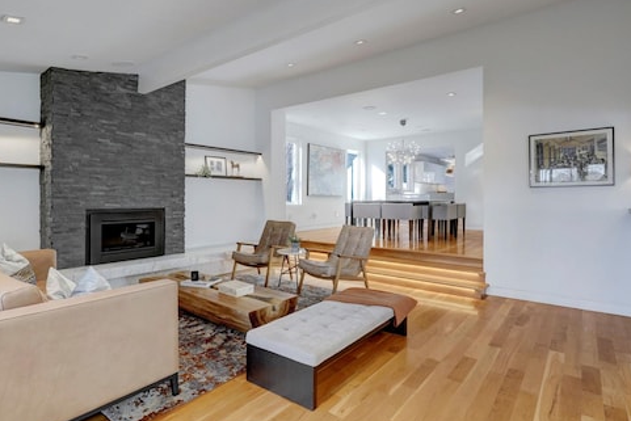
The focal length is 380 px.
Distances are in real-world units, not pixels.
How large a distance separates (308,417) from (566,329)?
9.22 feet

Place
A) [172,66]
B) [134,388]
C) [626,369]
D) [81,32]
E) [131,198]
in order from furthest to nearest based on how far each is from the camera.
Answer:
[131,198] > [172,66] > [81,32] > [626,369] > [134,388]

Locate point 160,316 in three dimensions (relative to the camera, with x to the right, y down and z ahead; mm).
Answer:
(-945, 642, 2329)

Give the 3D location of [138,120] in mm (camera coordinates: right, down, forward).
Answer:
(-2657, -1365, 5575)

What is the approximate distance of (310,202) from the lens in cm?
962

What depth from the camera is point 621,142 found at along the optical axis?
13.3 ft

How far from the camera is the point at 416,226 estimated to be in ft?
30.6

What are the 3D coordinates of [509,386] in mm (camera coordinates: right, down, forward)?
(1300, 1172, 2627)

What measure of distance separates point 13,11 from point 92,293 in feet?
8.65

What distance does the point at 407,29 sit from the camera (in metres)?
4.72

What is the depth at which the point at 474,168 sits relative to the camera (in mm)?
9446

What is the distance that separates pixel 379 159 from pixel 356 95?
5.29m

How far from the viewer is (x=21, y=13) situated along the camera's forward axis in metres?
3.14

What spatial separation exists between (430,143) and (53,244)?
8.63 m

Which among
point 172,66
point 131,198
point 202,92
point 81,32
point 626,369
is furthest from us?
point 202,92

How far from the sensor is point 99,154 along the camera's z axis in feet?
17.0

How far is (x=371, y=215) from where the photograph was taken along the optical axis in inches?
302

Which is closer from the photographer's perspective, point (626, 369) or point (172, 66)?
point (626, 369)

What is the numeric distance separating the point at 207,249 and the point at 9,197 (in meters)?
2.82

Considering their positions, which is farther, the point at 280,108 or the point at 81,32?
the point at 280,108

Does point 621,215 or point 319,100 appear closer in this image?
point 621,215

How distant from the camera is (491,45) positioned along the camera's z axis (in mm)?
4722

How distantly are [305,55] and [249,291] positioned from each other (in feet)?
11.9
